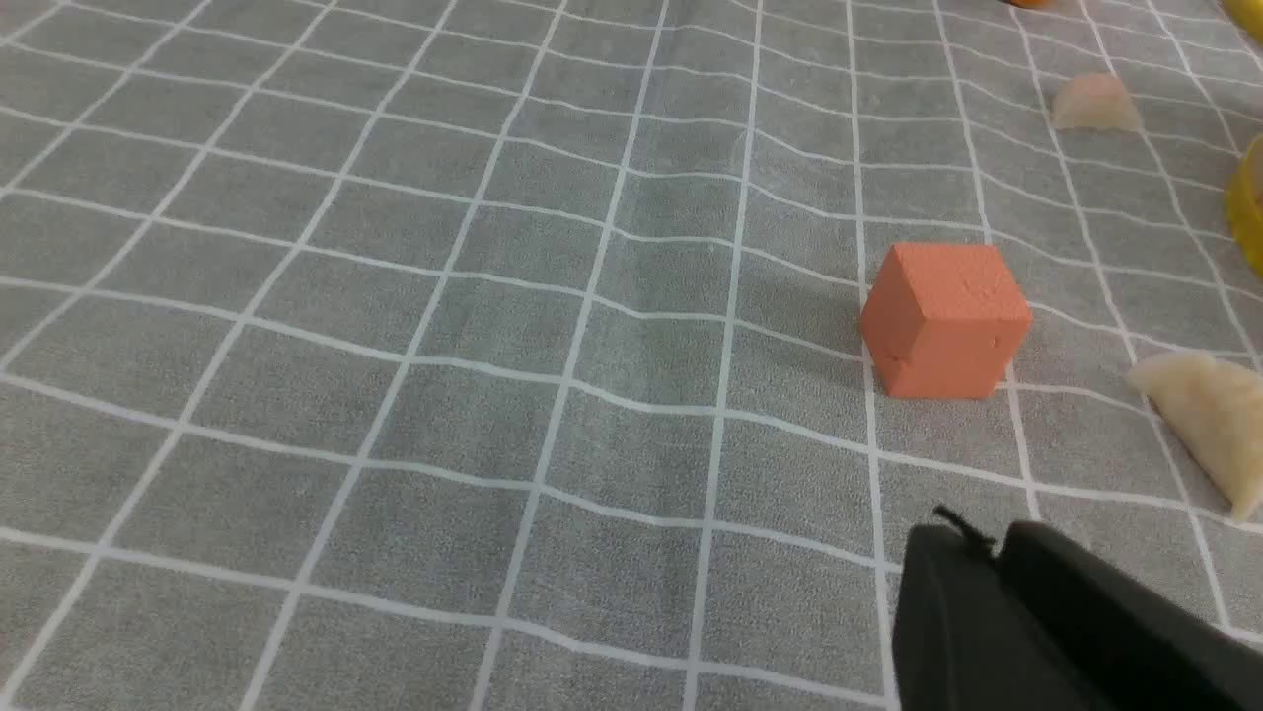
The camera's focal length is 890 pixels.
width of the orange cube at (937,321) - 5 cm.
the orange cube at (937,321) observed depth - 26 cm.
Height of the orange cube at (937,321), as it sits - 3 cm.
